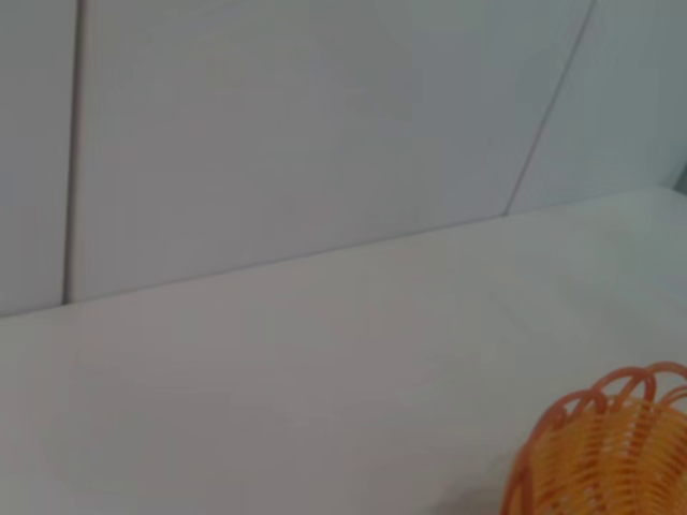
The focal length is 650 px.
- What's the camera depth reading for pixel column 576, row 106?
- approximately 55.2 cm
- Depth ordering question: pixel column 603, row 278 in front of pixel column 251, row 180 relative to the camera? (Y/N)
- N
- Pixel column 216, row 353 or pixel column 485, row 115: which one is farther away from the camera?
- pixel column 485, row 115
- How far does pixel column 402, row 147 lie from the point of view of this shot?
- approximately 43.8 cm
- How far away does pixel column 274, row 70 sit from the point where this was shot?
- approximately 33.7 cm
